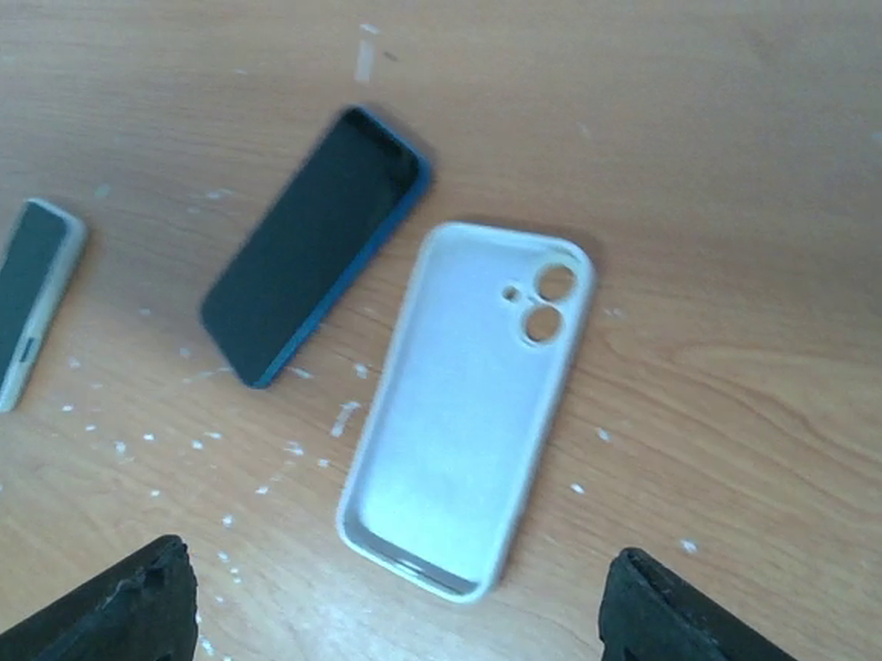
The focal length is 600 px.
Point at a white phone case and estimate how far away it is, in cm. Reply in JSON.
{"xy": [440, 481], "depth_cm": 25.8}
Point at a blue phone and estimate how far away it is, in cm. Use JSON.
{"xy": [365, 176], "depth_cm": 29.6}
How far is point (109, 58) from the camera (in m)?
0.44
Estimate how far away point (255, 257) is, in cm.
32.6
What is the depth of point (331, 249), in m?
0.30
